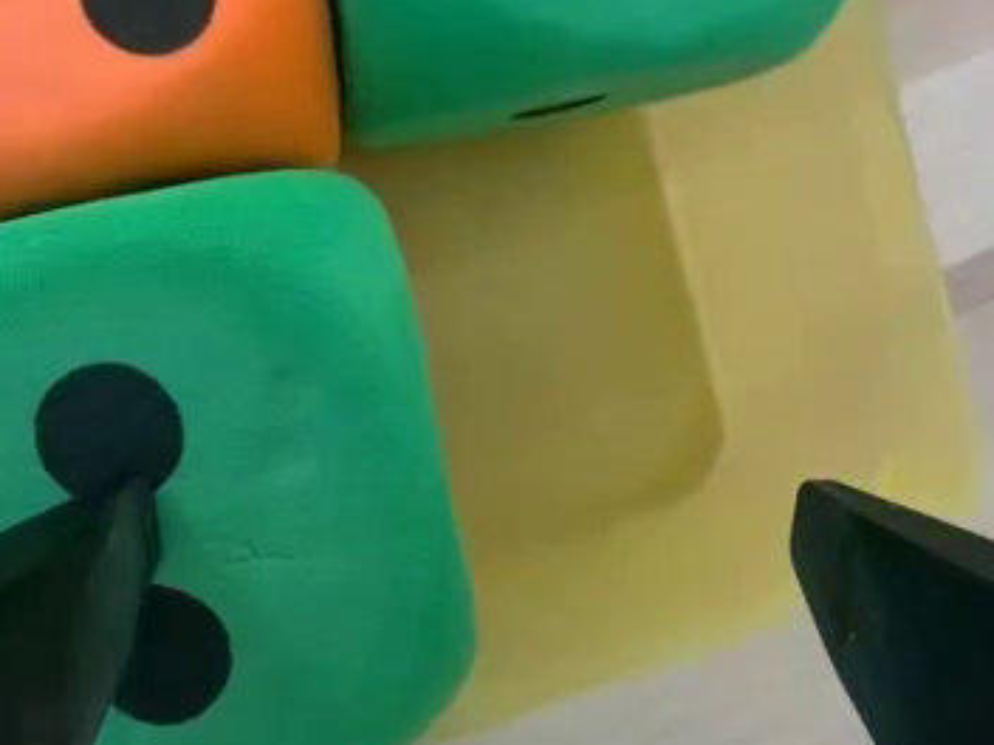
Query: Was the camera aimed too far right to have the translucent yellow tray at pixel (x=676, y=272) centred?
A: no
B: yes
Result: A: no
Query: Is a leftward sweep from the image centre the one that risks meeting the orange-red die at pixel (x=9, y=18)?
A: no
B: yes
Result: B: yes
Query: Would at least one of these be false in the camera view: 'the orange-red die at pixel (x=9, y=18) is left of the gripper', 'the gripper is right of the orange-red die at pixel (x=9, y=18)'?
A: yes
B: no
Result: B: no
